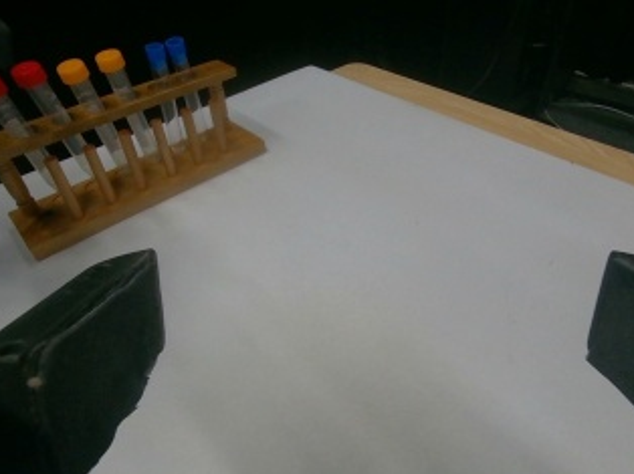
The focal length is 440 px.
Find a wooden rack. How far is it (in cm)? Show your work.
Position in the image: (59, 218)
Edge pixels: (12, 197), (227, 113)
Apparent size = √((227 - 12)² + (197 - 113)²) = 231 px
Real size ≈ 20.6 cm
Distance = focal length · real size / apparent size = 440 · 20.6 / 231 = 39.2 cm
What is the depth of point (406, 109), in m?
0.54
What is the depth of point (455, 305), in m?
0.31
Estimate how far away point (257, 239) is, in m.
0.38
